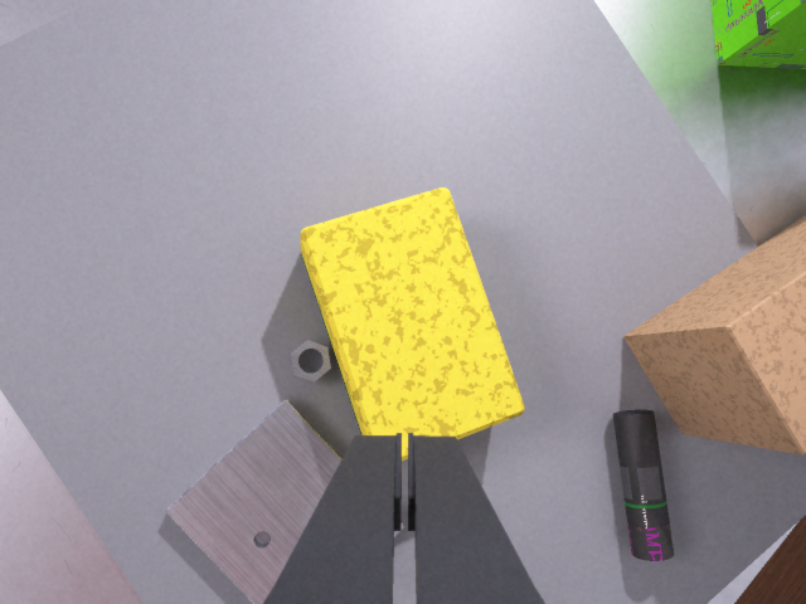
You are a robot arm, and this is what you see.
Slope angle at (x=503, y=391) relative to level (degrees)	0
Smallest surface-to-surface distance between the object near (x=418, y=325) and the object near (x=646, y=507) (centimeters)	5.5
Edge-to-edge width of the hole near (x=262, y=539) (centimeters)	0.7
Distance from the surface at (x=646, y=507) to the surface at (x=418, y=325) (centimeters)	13.6
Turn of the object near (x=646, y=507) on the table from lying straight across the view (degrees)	84
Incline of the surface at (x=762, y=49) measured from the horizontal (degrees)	90
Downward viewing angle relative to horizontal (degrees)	79
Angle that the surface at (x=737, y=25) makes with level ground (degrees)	90
